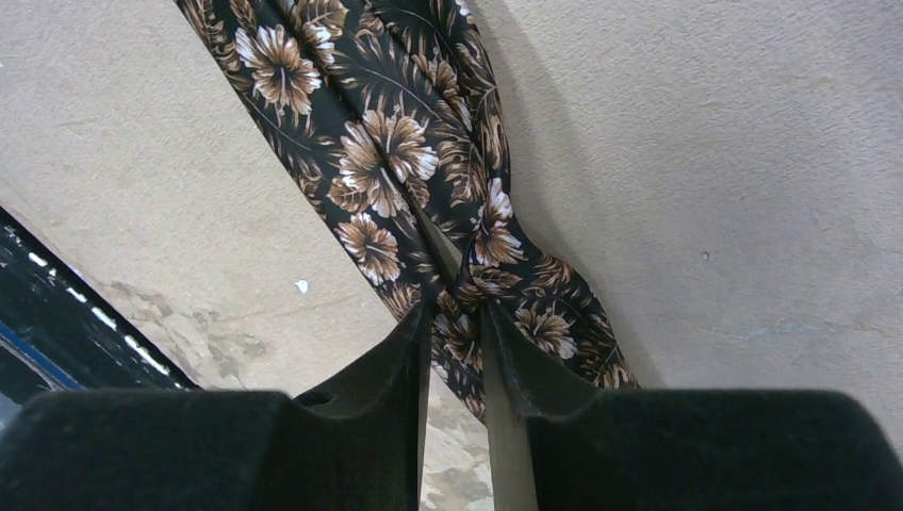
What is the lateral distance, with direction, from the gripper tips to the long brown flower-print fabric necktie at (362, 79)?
2.5 centimeters left
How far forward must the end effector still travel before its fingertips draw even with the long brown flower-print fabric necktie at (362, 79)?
About 3.5 centimeters
